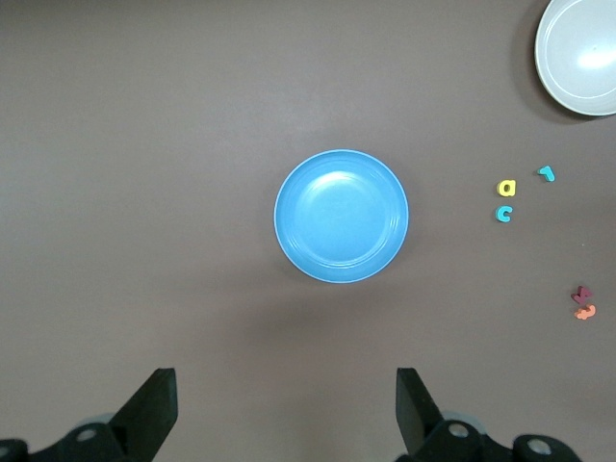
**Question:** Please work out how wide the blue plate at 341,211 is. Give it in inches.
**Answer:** 7.8 in.

